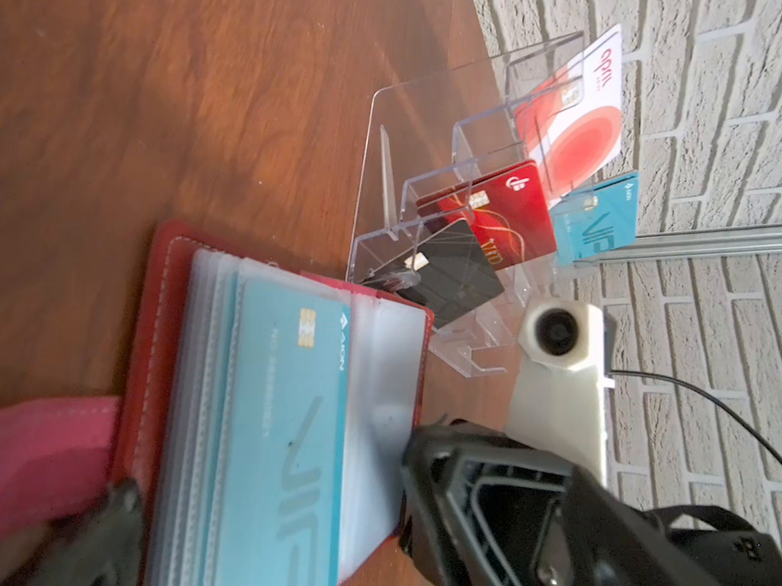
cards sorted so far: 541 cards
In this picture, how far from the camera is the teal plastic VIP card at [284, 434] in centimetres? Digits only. 11.5
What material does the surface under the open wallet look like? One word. Wood
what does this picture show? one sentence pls It shows a wrist-camera view of an open card wallet and a clear stand of colourful cards on a table.
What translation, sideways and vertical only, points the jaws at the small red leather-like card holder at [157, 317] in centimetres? 4.6 to the left; 2.9 up
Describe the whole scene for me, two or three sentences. A red stitched card wallet lies open on a brown wooden table, with a teal VIP card in one of its clear sleeves. Beside it is a clear tiered stand holding several bank-style cards, and dark gripper parts show at the edges of the view. A white brick-patterned wall is in the background.
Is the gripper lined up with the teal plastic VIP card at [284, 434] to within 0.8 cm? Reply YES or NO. NO
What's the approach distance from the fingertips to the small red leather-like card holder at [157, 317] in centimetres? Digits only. 2.4
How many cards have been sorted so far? 541 cards
